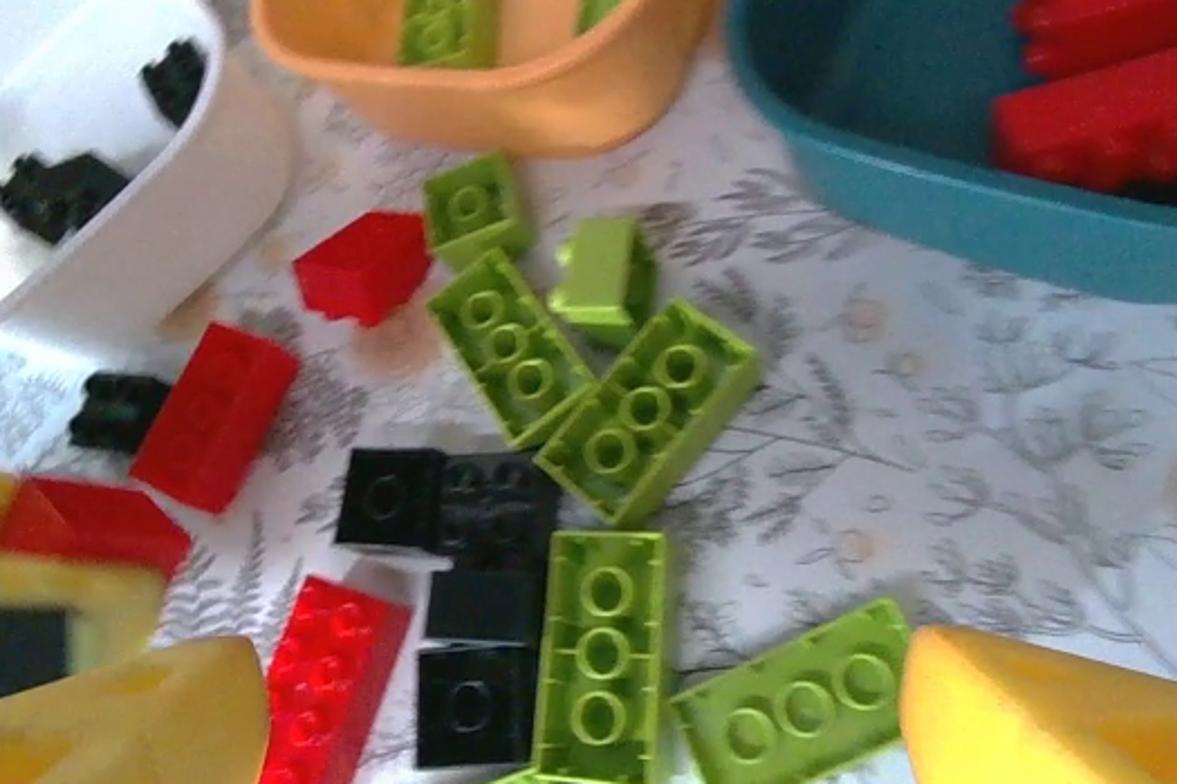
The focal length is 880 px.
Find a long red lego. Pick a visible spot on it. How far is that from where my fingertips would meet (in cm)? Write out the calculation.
Where the fingertips would meet: at (584, 679), depth ≈ 9.3 cm
Long red lego: at (1166, 113), depth ≈ 21.8 cm
Forward = object depth − fingertip depth = 21.8 − 9.3 = 12.5 cm
Right of the fingertips ≈ 14.9 cm
Down from the fingertips ≈ -9.5 cm
Distance = √(forward² + right² + down²) = √(12.5² + 14.9² + (-9.5)²) = 21.6 cm
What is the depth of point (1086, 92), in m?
0.228
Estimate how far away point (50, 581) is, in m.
0.180
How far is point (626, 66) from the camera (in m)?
0.273
